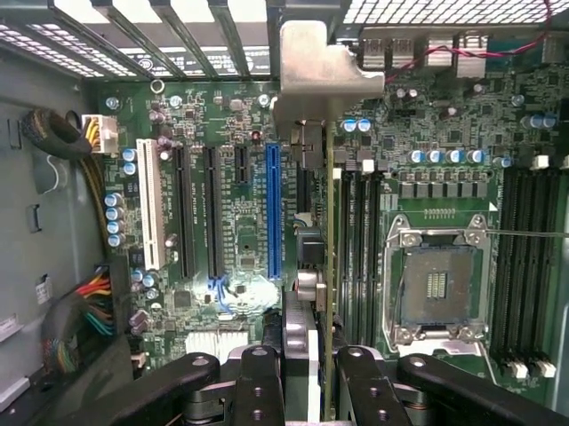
What translation vector, in mm, points from the camera to the CPU socket? Axes: x right, y down, z forward.
=> 108, 35, 247
